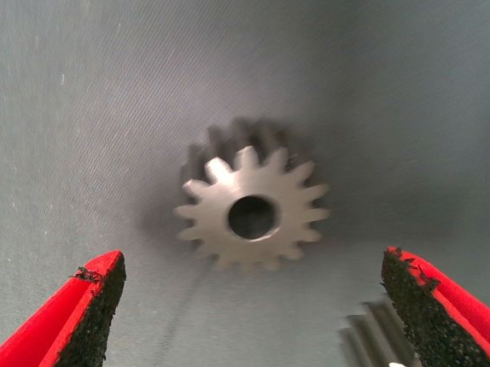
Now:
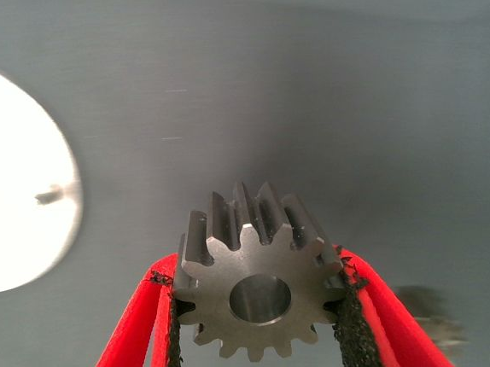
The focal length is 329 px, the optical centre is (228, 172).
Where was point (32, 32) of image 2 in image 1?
out of view
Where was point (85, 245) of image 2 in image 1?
out of view
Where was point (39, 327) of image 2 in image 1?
out of view
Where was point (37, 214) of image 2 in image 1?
out of view
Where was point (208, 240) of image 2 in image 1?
on the gripper
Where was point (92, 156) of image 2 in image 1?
out of view
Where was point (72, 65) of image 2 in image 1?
out of view
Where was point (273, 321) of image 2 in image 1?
moved
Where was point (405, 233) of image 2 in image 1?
[359, 217]
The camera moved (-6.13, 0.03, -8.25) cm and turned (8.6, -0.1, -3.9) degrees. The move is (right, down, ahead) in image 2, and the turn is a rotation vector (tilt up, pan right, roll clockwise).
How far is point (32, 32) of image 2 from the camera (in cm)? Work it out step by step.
Same point in image 1: out of view, so can't triangulate
Depth by eye ≈ 16.1 cm
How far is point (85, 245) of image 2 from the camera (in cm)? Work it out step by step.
Same point in image 1: out of view, so can't triangulate
Depth by eye ≈ 19.4 cm
